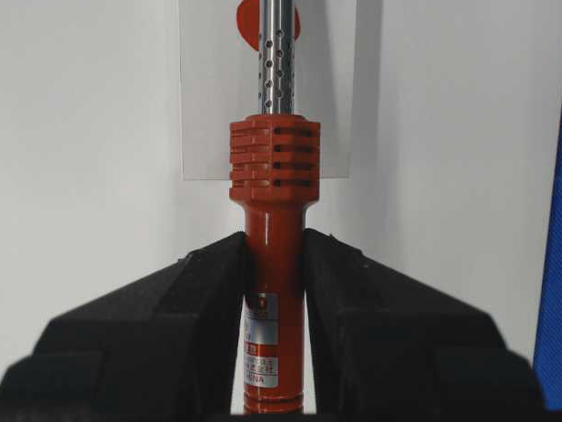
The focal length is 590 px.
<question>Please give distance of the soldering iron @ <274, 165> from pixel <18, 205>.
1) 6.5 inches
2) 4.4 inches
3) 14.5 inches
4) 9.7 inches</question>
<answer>2)</answer>
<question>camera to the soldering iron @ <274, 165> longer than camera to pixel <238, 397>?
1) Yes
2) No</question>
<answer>2)</answer>
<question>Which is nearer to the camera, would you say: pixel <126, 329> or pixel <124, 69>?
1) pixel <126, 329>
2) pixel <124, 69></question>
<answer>1)</answer>
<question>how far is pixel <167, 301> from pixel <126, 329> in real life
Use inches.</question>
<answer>0.5 inches</answer>
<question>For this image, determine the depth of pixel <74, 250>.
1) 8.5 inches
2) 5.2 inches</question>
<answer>1)</answer>
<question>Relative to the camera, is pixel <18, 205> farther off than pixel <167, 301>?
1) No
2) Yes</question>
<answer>2)</answer>
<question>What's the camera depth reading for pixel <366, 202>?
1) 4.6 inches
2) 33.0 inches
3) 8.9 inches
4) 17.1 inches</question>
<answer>3)</answer>
